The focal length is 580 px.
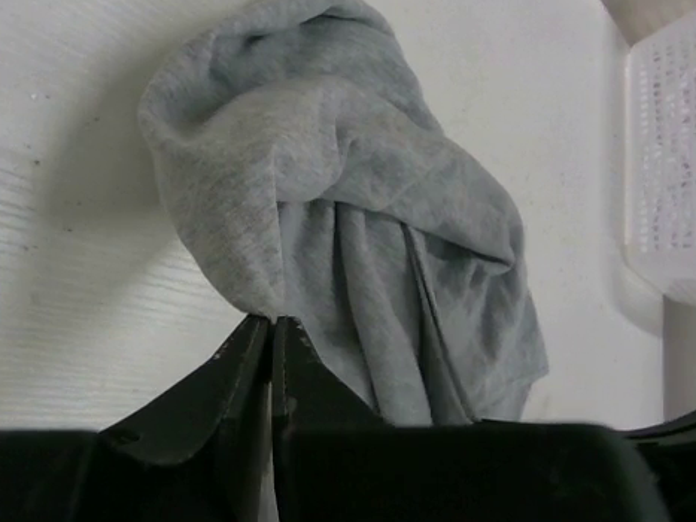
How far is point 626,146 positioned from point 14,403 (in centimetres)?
69.0

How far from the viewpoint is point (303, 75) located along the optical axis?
25.3 centimetres

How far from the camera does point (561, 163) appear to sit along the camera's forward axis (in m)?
0.542

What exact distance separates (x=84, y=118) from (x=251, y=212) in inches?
3.49

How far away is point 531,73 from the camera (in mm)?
505

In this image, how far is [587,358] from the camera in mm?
564

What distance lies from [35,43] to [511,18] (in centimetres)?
39.8

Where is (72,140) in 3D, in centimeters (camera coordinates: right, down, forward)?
(-9.8, -4.3, 19.7)

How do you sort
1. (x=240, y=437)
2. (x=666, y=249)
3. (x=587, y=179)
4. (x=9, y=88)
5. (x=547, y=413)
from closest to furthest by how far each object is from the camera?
1. (x=240, y=437)
2. (x=9, y=88)
3. (x=547, y=413)
4. (x=587, y=179)
5. (x=666, y=249)

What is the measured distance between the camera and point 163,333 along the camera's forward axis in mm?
220

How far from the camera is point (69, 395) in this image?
0.624 feet

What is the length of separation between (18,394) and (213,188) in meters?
0.096

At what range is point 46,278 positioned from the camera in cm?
18.7

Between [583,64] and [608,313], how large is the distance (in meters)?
0.252

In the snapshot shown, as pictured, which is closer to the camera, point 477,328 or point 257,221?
point 257,221

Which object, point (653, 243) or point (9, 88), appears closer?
point (9, 88)

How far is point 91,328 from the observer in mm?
198

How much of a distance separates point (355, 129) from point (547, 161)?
32.3cm

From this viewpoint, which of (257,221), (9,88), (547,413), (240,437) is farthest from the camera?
(547,413)

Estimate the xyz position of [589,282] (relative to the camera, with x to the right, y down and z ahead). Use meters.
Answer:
(0.229, 0.021, 0.580)

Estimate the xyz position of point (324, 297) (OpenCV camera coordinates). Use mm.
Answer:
(-12, 17, 271)

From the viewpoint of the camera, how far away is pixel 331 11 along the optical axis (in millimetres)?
265

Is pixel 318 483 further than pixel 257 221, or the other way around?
pixel 257 221
